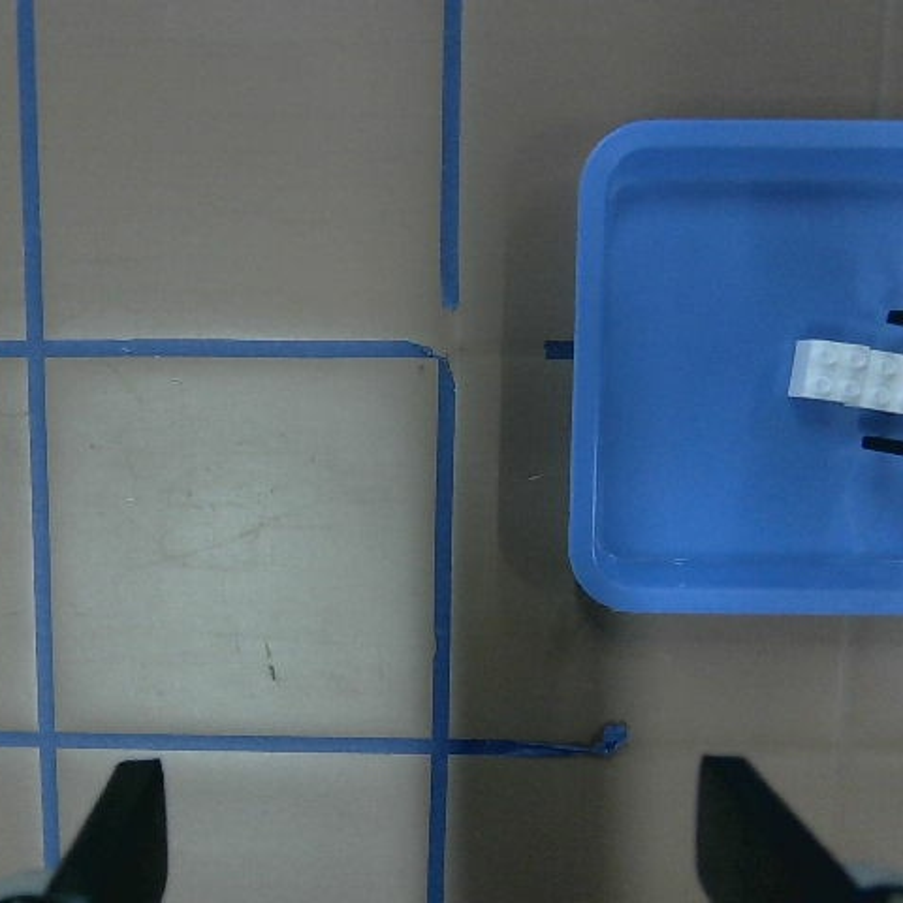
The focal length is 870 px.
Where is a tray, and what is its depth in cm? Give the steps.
Position in the image: (663, 375)
Endpoints: (766, 121), (766, 614)
Size in the image = 614 - 121 = 493 px
Actual size: about 26.5 cm
Depth = focal length * actual size / size in the image = 870 * 26.5 / 493 = 46.8 cm
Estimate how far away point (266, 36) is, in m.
0.491
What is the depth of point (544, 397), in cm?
50.7
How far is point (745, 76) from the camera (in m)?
0.485
